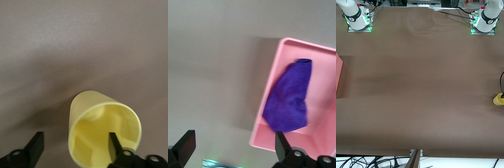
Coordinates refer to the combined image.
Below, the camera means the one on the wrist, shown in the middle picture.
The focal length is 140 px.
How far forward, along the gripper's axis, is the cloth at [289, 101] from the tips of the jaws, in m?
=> About 0.250 m, forward only.
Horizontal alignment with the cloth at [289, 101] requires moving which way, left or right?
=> The cloth at [289, 101]? right.
